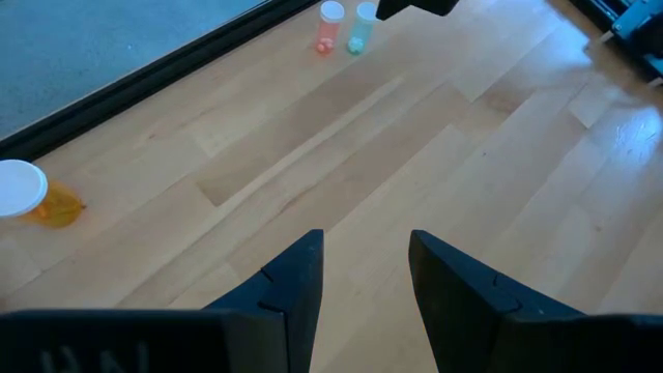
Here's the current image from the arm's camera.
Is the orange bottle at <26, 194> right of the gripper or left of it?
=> Left
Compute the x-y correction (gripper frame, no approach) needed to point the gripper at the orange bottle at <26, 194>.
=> Left by 10.1 inches, then down by 1.5 inches
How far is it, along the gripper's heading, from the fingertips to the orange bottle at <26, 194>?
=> ~5.9 inches
